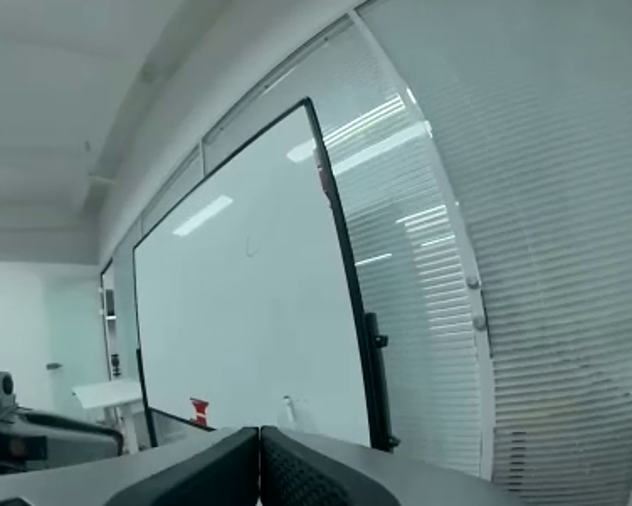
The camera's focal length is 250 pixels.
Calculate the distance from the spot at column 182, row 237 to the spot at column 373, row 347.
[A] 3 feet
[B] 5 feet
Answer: A
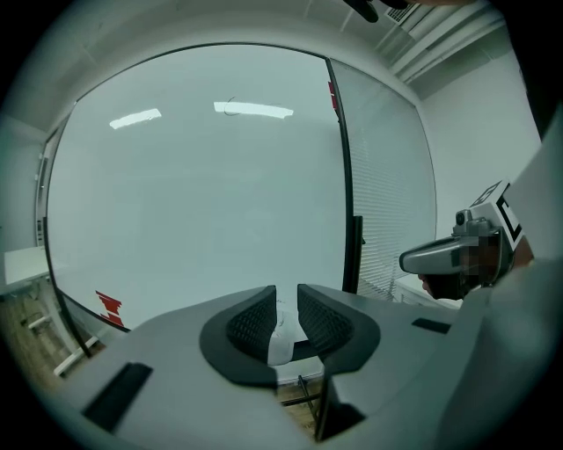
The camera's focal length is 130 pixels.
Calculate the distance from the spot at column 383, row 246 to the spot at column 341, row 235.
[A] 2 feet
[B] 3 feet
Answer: A
